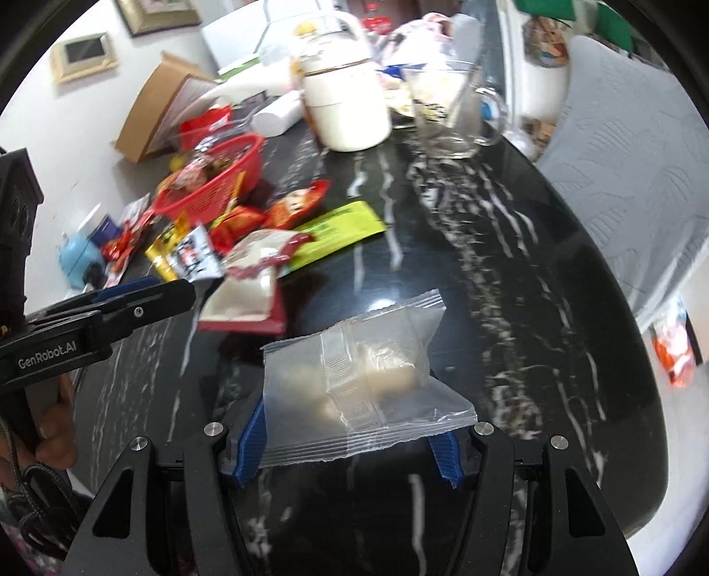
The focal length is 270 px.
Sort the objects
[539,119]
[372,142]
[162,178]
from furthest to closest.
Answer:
[539,119] > [162,178] > [372,142]

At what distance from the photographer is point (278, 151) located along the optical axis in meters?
0.392

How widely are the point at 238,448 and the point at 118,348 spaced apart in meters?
0.297

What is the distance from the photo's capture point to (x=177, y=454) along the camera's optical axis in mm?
62

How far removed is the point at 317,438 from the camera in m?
0.086

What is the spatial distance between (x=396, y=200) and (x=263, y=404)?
211mm

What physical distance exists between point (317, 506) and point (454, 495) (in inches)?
2.91

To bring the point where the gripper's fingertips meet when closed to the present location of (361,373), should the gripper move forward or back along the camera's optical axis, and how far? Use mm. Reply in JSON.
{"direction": "back", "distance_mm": 34}

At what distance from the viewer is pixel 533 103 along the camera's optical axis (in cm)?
116.7

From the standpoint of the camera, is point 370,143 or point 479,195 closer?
point 479,195

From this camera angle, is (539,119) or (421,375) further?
(539,119)

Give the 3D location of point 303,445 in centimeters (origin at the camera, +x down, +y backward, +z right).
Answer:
(5.0, -8.6, -1.6)

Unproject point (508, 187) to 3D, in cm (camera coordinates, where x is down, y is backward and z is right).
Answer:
(-11.3, -21.8, 15.7)

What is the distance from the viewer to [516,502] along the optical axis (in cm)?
9.4

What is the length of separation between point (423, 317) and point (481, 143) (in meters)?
0.240

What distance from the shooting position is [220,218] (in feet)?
0.864

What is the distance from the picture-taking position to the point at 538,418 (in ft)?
0.375

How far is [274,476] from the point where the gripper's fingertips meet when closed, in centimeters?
8.1

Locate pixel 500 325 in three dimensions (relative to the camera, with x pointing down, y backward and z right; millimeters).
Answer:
(14, -151, 94)

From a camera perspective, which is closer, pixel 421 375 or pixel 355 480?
pixel 421 375

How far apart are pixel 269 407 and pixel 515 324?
147 millimetres

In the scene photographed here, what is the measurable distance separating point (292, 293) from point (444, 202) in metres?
0.155

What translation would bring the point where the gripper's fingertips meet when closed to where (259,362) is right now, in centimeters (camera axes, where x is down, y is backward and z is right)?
(0.5, -5.2, -6.4)

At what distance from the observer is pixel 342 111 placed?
26.2cm

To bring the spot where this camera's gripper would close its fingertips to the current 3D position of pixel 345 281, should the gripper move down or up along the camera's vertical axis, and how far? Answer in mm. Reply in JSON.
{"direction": "up", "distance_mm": 52}

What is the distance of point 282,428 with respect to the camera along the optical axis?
3.56 inches

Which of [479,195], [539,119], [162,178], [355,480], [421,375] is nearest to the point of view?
[421,375]
